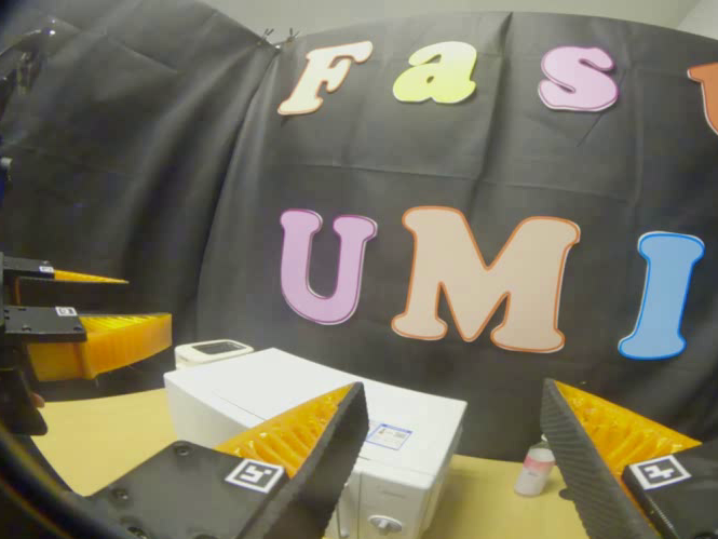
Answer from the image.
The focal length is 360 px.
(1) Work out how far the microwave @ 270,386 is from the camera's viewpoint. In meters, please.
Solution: 0.521 meters
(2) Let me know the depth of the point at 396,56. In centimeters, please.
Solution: 77.4 centimeters
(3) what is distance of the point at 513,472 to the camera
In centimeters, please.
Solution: 59.4 centimeters
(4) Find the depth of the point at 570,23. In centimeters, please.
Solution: 54.3 centimeters
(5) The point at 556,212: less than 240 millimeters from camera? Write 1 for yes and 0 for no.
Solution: 0
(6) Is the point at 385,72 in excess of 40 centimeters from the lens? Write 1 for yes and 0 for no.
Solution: 1
